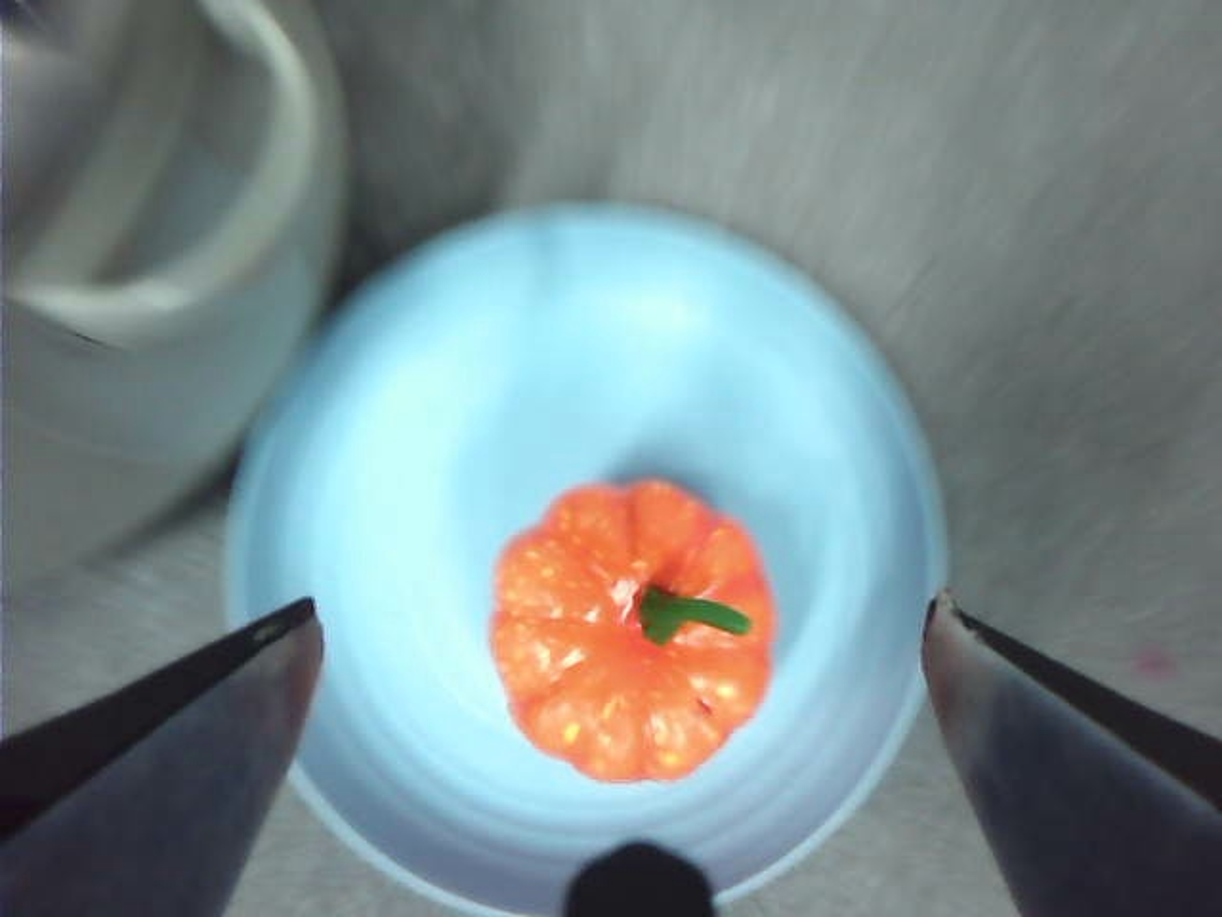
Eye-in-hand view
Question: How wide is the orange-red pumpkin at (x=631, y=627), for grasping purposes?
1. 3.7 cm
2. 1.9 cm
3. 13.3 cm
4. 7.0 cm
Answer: 4

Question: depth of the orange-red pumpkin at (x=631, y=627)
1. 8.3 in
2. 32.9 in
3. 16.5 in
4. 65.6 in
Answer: 1

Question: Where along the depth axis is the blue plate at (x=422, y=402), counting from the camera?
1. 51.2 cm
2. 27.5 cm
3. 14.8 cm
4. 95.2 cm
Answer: 2

